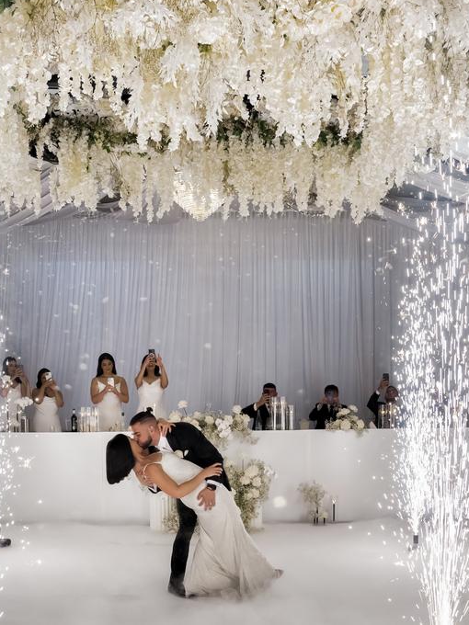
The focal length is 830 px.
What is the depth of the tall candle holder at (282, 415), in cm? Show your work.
Edge pixels: (282, 396), (281, 430)
Real size ≈ 28.4 cm
Size in the image = √((282 − 281)² + (430 − 396)²) = 34 px
Distance from the camera = focal length × real size ÷ size in the image = 830 × 28.4 ÷ 34 = 693.3 cm
